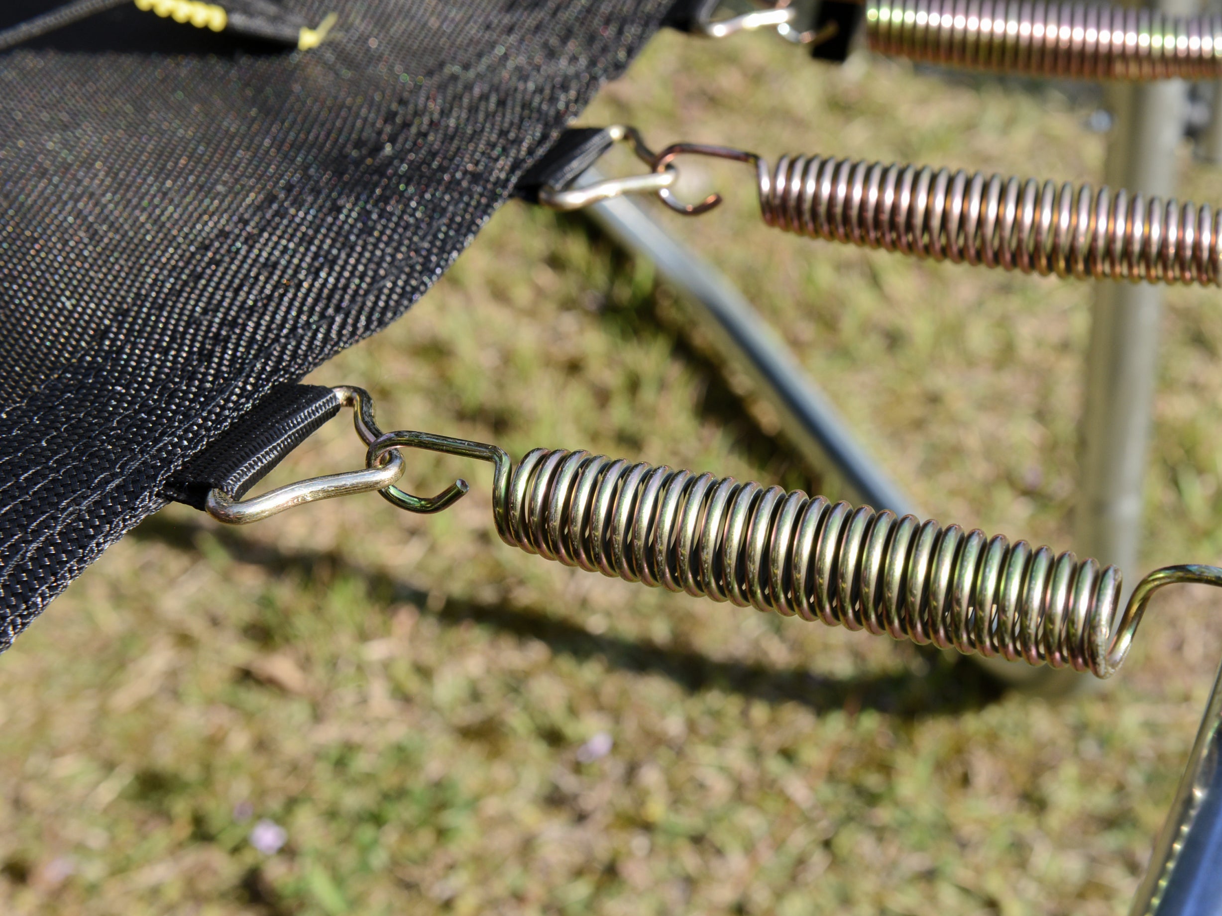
i need the depth for the rusty spring coil seen at (999, 223)
I need it in millimeters. Tell me briefly. Answer: Close to 393 mm.
How much distance separates the camera from the metal frame tube seen at (754, 354) in millimeters? Tell me briefly. Answer: It's about 821 mm away.
is the coiled metal spring seen at (780, 552) more distant from the lens than pixel (456, 41)
Answer yes or no. Answer: no
